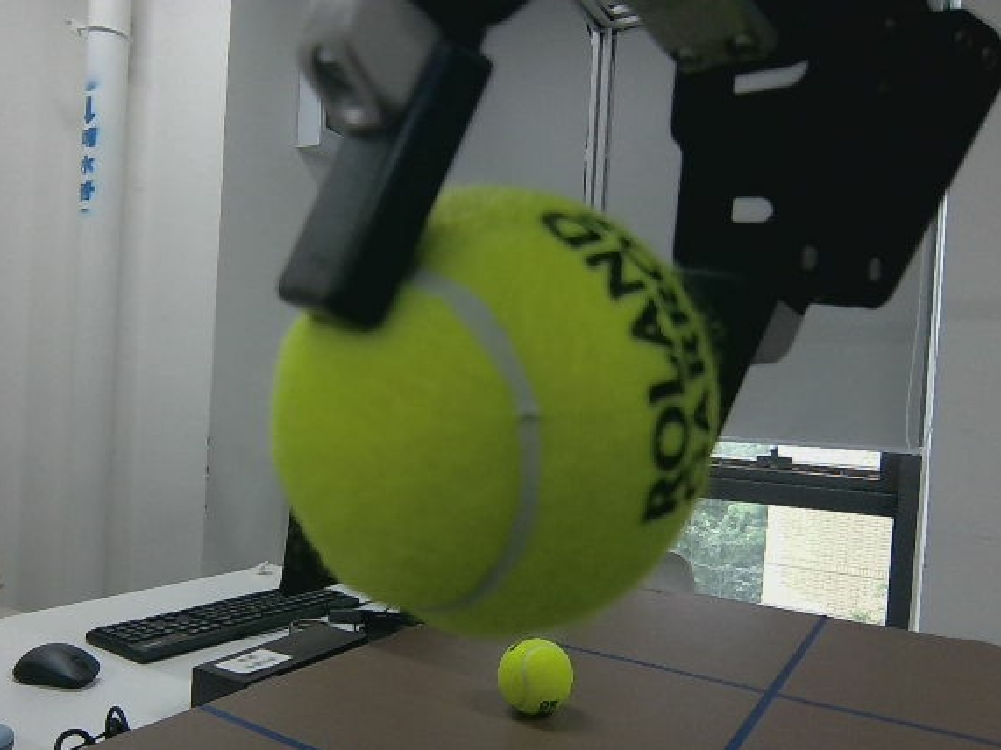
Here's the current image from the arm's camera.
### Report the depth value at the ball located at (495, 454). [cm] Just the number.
10.5

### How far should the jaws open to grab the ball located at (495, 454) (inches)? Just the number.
2.6

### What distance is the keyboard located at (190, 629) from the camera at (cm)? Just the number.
119.7

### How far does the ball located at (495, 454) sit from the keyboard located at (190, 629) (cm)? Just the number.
119.3

